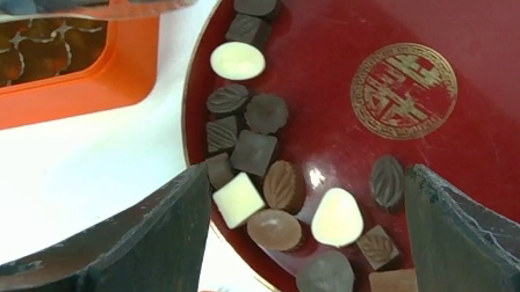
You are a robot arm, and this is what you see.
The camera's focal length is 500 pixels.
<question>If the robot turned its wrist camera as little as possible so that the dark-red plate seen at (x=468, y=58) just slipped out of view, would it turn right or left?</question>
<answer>Left</answer>
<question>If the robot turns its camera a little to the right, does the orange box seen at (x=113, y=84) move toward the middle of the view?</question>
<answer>No</answer>
